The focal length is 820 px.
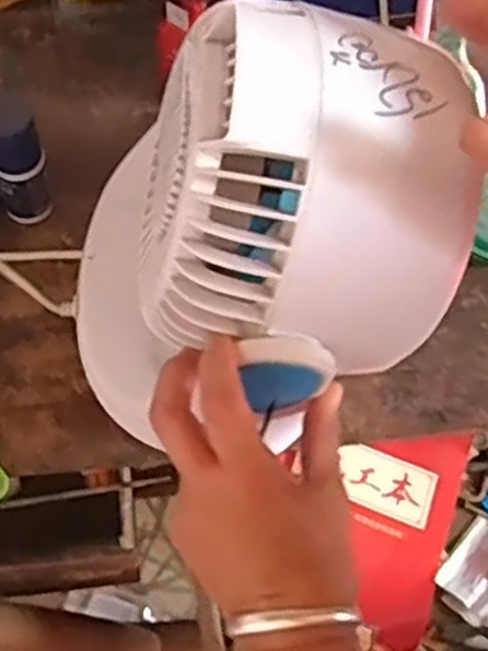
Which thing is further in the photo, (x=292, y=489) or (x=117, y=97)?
(x=117, y=97)

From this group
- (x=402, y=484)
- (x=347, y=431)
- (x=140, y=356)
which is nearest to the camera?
(x=140, y=356)

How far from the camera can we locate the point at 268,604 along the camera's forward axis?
394mm

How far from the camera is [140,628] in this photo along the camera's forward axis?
34.38 inches

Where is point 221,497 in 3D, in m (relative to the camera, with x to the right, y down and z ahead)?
(-0.011, 0.077, 0.388)

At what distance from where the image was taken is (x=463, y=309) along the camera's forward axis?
655 millimetres

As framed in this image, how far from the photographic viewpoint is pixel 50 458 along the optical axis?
57.6cm

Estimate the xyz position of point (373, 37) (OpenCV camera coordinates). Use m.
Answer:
(0.063, -0.141, 0.397)

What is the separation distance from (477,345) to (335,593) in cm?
29.1

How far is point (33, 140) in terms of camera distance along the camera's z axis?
59.1cm

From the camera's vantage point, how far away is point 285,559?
1.287 feet

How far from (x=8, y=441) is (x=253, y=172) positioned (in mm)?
306

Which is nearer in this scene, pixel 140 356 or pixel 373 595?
pixel 140 356

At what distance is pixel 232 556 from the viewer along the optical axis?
0.397m

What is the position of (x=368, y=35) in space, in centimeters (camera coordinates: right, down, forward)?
(6.1, -14.2, 39.8)

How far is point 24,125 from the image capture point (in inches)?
22.81

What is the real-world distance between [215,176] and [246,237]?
0.031m

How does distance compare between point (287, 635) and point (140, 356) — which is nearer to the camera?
point (287, 635)

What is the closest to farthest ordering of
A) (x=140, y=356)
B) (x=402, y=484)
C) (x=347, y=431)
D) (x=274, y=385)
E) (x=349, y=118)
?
(x=349, y=118)
(x=274, y=385)
(x=140, y=356)
(x=347, y=431)
(x=402, y=484)

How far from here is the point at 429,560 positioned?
653mm

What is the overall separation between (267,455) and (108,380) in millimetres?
162

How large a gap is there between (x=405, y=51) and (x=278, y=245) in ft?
0.396

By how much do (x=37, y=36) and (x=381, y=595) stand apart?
55.9cm
